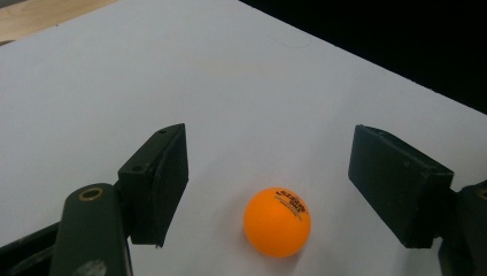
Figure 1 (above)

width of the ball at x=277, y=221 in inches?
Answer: 1.5
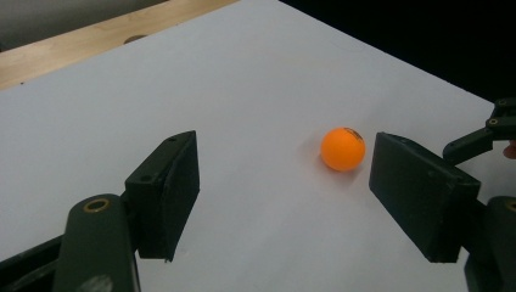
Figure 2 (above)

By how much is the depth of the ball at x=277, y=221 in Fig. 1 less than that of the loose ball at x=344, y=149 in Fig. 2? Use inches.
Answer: 3.8
